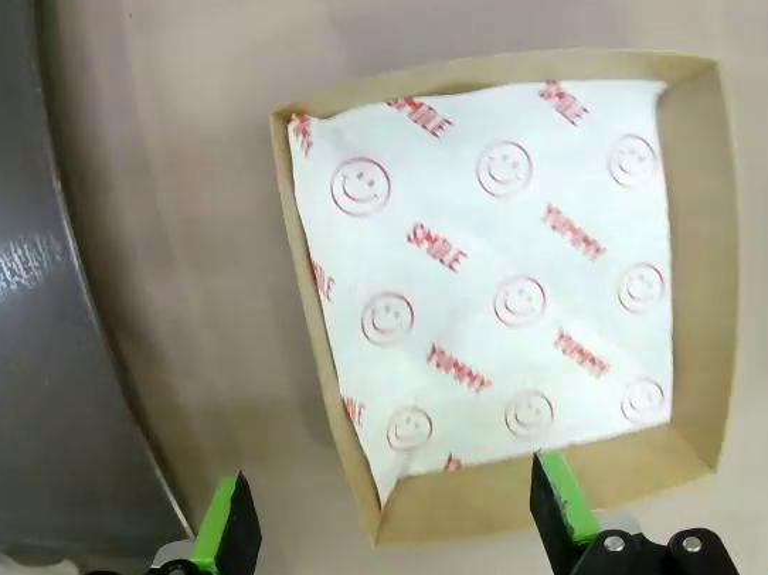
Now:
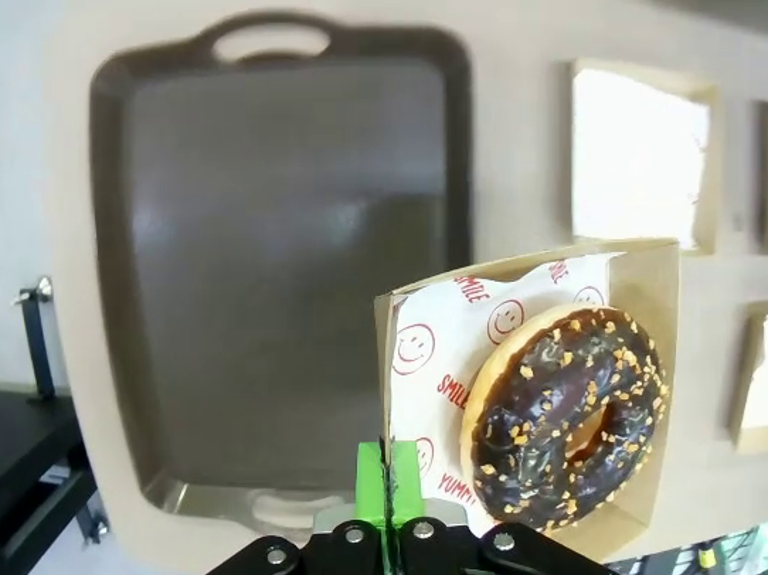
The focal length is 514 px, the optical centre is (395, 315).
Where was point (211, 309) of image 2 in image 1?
out of view
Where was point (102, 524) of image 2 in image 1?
hidden
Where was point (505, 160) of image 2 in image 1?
out of view
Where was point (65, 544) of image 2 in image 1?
hidden
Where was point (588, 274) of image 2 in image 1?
moved
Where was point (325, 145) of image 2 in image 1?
out of view
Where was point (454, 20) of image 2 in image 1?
out of view
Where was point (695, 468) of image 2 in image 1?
[762, 457]
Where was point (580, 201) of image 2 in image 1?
out of view
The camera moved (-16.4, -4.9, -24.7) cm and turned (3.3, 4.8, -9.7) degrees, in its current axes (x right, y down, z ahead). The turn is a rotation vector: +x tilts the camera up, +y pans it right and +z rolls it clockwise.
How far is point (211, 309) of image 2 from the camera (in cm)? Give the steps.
In image 1: out of view, so can't triangulate
Depth by eye: about 38.5 cm
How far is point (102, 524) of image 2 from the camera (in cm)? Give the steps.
In image 1: hidden, so can't triangulate
Depth by eye: about 143.6 cm
